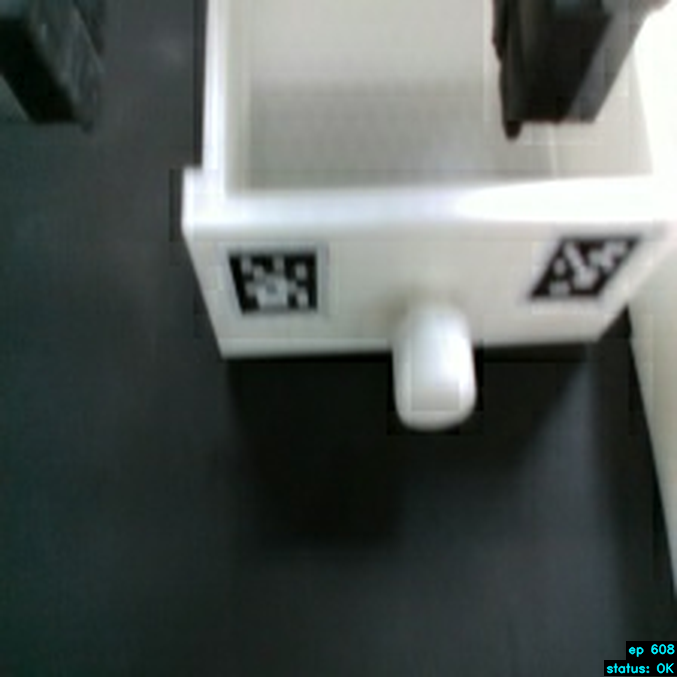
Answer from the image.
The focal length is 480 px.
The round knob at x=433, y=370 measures 2 centimeters across.
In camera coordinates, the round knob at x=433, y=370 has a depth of 11 centimeters.
